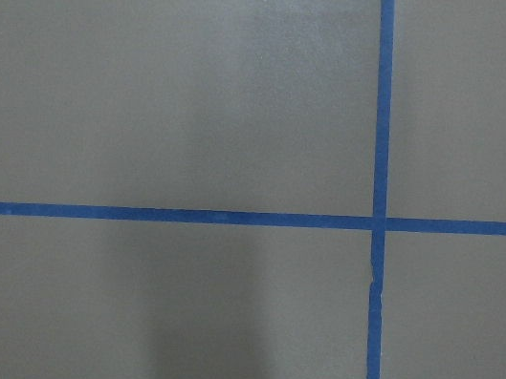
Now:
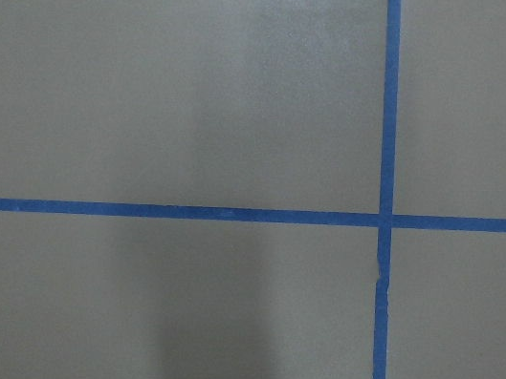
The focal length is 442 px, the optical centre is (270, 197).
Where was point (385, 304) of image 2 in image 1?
[379, 306]
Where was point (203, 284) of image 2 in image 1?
[196, 287]
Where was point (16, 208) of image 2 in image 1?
[8, 211]
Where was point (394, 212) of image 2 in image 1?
[387, 215]
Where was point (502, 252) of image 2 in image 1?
[495, 255]
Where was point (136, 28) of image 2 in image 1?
[129, 30]
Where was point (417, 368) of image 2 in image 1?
[411, 370]
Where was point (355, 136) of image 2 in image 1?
[348, 139]
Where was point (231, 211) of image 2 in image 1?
[225, 214]
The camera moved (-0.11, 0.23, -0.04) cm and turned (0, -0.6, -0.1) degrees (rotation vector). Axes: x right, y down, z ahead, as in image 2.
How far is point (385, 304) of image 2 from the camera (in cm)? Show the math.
Same point in image 1: (379, 306)
Lens distortion: small
Corrected for the turn = (379, 306) rotated by (0, 0.6, 0.1) degrees = (384, 306)
Shift in y = 306 - 304 = 2 px, too small to triangulate
Depth ≈ 33.6 cm
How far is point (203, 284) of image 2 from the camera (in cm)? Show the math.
Same point in image 1: (196, 287)
Lens distortion: small
Corrected for the turn = (196, 287) rotated by (0, 0.6, 0.1) degrees = (201, 287)
Shift in y = 287 - 284 = 3 px, too small to triangulate
Depth ≈ 34.4 cm
